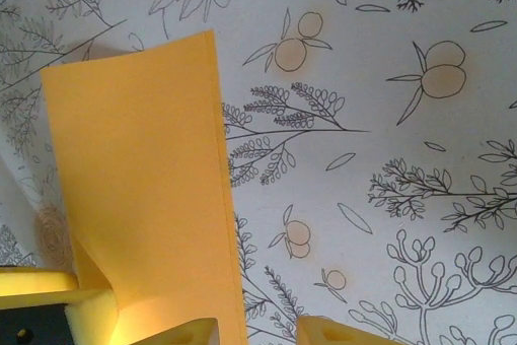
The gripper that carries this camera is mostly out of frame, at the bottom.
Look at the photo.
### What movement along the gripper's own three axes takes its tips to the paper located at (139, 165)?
Left: 2.0 inches; up: 0.2 inches; forward: 3.7 inches

